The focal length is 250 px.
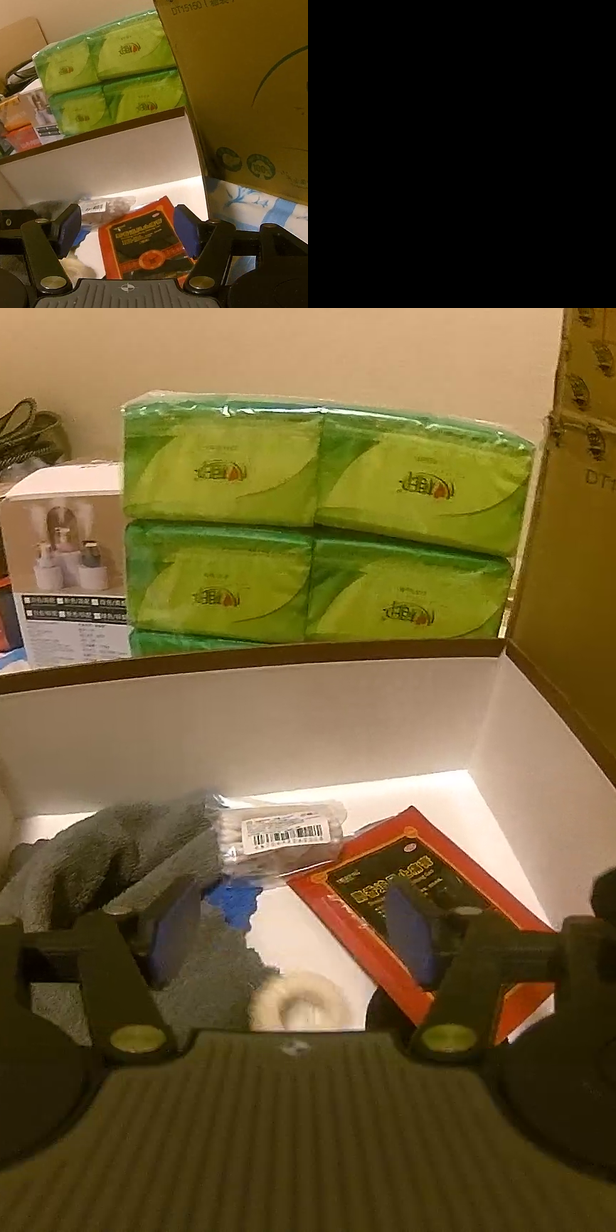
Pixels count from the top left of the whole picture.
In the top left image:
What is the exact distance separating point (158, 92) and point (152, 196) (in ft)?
0.498

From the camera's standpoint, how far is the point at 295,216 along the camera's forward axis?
0.845 ft

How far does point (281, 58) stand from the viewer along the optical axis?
19.2 cm

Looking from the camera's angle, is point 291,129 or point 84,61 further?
point 84,61

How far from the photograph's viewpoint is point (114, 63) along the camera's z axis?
348mm

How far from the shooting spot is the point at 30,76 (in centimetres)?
120.0

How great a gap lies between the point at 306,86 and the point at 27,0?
1900 mm

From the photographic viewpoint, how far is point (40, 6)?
1.368 metres

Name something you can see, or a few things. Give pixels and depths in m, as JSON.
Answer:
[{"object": "red packet", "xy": [145, 240], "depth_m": 0.301}]

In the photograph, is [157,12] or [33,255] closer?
[33,255]

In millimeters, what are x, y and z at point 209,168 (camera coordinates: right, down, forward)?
(82, 21, 369)

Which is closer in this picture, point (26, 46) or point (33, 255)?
point (33, 255)

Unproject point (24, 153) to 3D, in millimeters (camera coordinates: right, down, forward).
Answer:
(-208, 0, 371)

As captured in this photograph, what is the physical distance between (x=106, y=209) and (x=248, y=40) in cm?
26.3

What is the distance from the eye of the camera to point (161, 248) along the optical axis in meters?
0.281

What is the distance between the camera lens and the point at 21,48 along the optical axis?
4.823 ft

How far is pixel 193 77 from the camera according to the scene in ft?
0.944
